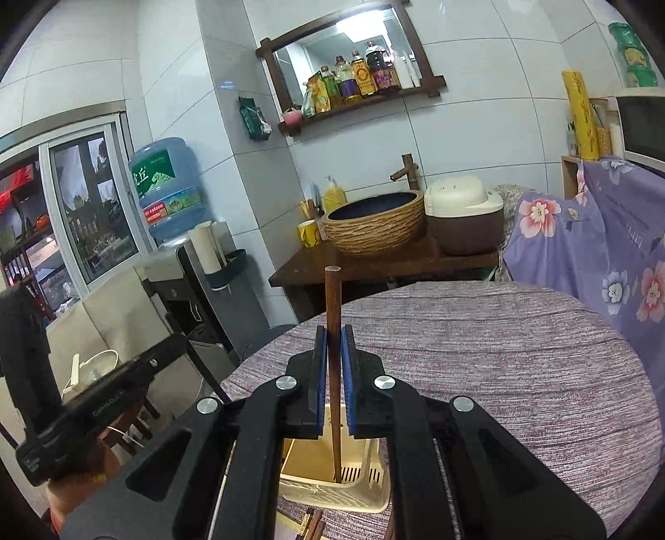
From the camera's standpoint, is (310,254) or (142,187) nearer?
(142,187)

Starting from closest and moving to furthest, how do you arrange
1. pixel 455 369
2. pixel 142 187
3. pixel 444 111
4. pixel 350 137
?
pixel 455 369, pixel 142 187, pixel 444 111, pixel 350 137

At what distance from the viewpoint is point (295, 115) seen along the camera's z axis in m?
0.972

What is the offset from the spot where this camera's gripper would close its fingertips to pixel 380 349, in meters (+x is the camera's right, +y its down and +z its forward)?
(0.084, 0.109, 0.309)

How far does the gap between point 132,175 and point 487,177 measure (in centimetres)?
144.2

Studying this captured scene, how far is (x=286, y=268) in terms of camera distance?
38.80 inches

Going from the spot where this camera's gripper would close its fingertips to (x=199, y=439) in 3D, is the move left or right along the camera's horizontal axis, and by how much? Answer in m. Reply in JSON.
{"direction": "left", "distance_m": 0.034}

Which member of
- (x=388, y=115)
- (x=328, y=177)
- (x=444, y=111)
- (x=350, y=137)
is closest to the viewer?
(x=444, y=111)

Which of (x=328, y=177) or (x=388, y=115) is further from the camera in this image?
(x=328, y=177)

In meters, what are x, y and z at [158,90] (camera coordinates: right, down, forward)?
(-0.828, -0.843, 0.769)

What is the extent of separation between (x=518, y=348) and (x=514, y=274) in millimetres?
347

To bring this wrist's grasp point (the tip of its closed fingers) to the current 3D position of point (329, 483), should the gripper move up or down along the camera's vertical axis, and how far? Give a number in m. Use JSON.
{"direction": "down", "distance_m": 0.104}

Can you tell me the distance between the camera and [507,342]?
13.20 inches

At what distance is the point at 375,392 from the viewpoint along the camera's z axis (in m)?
0.072

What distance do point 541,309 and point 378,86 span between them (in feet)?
3.012

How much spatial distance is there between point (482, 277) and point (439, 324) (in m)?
0.330

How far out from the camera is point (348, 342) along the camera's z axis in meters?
0.103

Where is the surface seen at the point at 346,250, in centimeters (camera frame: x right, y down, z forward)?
(4.2, -5.9, 85.3)

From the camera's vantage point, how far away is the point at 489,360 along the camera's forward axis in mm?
323

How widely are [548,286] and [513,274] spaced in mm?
111

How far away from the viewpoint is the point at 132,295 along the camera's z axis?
2.729 feet

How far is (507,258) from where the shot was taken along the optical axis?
1.928 feet

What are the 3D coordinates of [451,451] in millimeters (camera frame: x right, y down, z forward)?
(32, 49, 50)

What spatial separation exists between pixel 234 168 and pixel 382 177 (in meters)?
0.629

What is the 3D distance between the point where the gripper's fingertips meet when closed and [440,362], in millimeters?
310

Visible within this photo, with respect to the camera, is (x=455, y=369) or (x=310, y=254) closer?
(x=455, y=369)

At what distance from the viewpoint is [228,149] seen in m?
0.813
